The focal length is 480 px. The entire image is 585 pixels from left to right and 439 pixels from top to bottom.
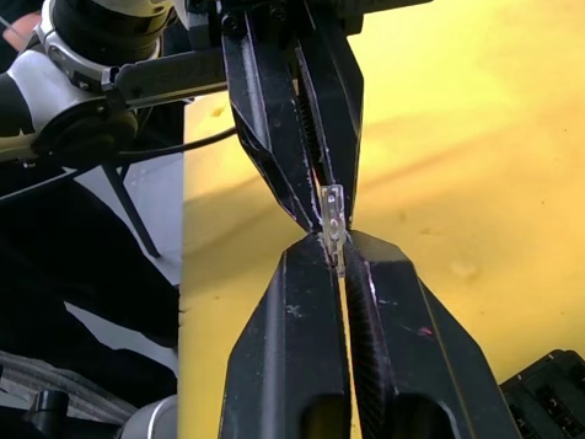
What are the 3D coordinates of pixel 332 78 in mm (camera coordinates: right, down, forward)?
(11, -38, 127)

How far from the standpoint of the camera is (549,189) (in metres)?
0.264

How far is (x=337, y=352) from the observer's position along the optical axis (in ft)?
0.204

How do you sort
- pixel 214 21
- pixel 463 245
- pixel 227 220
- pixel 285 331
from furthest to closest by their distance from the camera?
pixel 227 220
pixel 463 245
pixel 214 21
pixel 285 331

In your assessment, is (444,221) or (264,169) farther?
(444,221)

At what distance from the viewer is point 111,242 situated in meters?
0.931

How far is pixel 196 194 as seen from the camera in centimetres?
39.9

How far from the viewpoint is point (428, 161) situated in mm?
311

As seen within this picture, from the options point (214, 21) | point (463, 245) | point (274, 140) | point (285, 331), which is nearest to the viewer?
point (285, 331)

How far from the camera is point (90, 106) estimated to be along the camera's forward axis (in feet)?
0.928

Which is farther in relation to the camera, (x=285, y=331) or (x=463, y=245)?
(x=463, y=245)

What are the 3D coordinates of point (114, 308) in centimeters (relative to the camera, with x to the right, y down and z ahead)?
(-36.6, 18.2, 97.8)

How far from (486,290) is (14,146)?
285mm

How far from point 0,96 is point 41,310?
66.5 cm

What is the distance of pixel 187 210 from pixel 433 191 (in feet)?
0.653

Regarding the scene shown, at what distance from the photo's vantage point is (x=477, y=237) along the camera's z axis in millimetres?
265

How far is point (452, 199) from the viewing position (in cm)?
28.6

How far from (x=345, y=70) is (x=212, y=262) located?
238 millimetres

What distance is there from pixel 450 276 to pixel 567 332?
62mm

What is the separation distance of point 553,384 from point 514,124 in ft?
0.582

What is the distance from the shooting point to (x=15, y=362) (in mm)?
820

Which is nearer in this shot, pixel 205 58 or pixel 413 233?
pixel 205 58

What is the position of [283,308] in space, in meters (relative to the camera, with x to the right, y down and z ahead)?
(-0.001, 0.013, 0.068)
